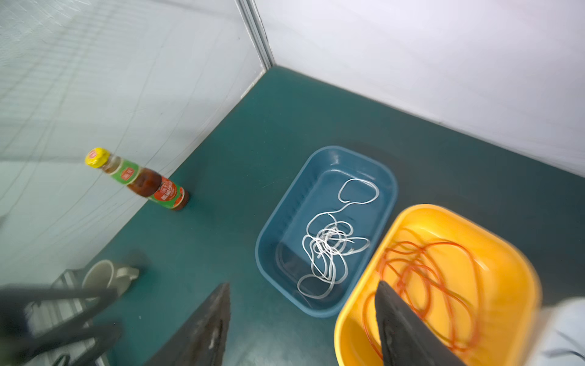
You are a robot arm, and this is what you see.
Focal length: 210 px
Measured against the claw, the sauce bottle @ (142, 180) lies left.
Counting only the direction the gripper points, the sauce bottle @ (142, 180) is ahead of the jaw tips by 285mm.
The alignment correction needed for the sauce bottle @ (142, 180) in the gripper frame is 300mm to the left and 90mm down.
